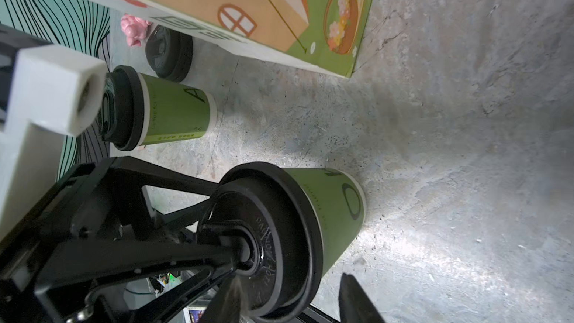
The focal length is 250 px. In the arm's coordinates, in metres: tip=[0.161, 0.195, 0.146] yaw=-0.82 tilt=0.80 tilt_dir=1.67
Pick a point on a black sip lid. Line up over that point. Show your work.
Black sip lid: at (292, 235)
Going straight down, the gripper lands at: (285, 289)
Offset right in the picture ≈ -0.019 m, after correcting for the viewing angle (in raw pixels, the point is right of the landing spot)
Offset up in the picture ≈ 0.007 m
Picture right, in the arm's axes = (cos(yaw), sin(yaw)) = (cos(-0.82), sin(-0.82)) = (0.682, -0.731)
Picture up, in the arm's axes = (-sin(yaw), cos(yaw)) = (0.731, 0.682)
Move = offset right × picture right + offset up × picture up = -0.019 × (0.682, -0.731) + 0.007 × (0.731, 0.682) = (-0.008, 0.019) m
Target = tip + move = (0.161, 0.195) + (-0.008, 0.019) = (0.153, 0.214) m
Distance to move = √((-0.008)² + 0.019²) = 0.021 m
Lined up before the move (within 0.02 m)? 0.021 ≥ 0.02, so no
